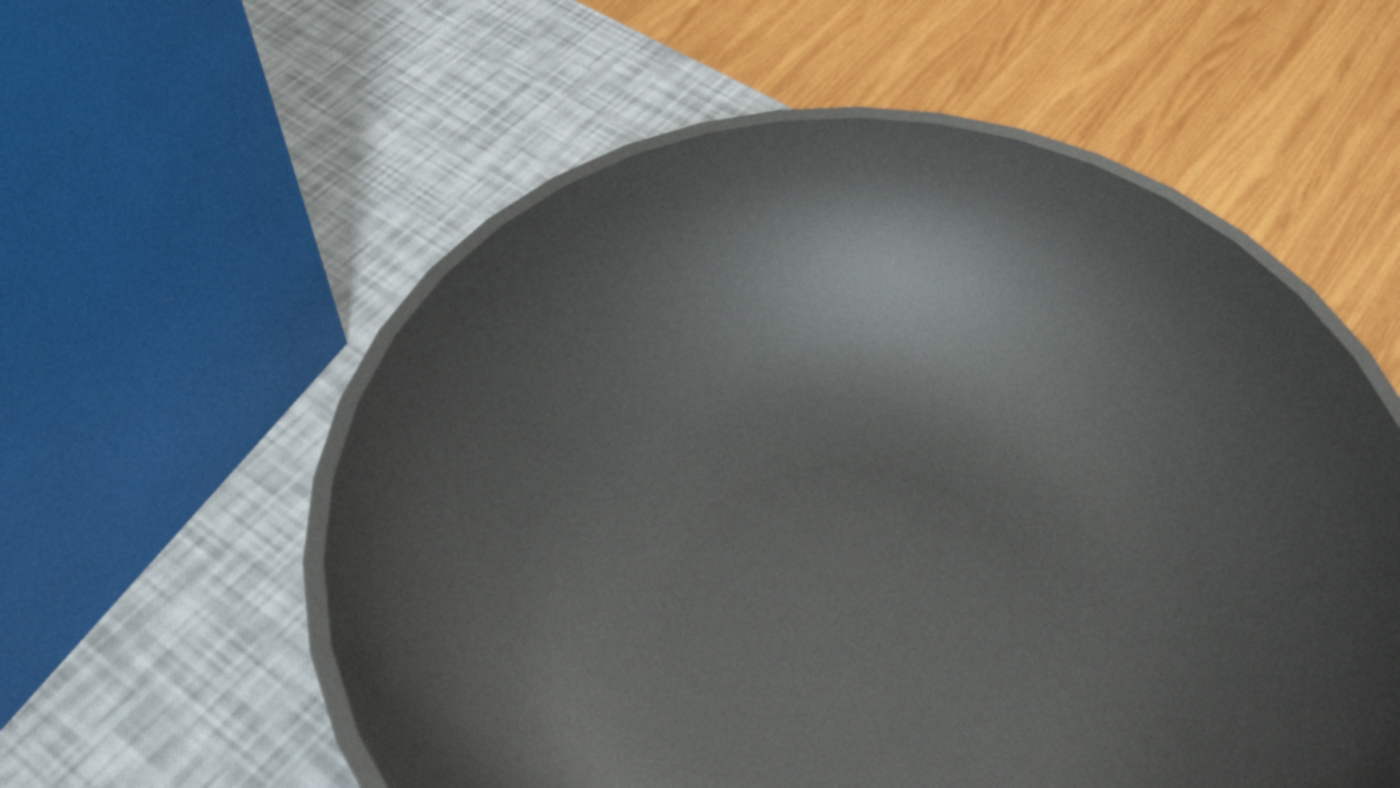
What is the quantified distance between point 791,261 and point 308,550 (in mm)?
111

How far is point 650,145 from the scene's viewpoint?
26.7 centimetres

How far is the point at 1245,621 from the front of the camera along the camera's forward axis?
24.2 cm

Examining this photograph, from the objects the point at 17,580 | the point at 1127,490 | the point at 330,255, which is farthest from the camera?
the point at 330,255

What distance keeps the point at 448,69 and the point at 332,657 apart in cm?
18.3

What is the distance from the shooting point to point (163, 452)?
25.8 cm

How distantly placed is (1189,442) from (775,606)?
7.8 centimetres

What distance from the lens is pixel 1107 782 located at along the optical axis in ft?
0.77

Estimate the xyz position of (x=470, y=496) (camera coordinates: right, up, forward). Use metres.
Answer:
(-0.039, -0.017, 0.252)

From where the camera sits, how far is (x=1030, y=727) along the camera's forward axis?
24.3cm

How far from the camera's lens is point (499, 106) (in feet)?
1.12

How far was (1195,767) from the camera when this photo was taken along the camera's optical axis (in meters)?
0.23

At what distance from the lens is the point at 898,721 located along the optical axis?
24.3 cm

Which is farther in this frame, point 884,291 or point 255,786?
point 884,291

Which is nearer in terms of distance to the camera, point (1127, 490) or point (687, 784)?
point (687, 784)

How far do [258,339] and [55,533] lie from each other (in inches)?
1.98

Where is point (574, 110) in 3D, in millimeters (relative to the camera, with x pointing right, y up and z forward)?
(-29, 65, 339)

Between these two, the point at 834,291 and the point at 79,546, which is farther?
the point at 834,291

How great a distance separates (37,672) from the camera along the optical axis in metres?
0.25

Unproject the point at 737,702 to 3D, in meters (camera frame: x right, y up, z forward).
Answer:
(0.006, -0.051, 0.246)

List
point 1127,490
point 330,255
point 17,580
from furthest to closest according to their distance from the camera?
point 330,255
point 1127,490
point 17,580

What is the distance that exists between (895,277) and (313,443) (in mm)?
116

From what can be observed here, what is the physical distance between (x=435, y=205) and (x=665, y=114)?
0.188 ft
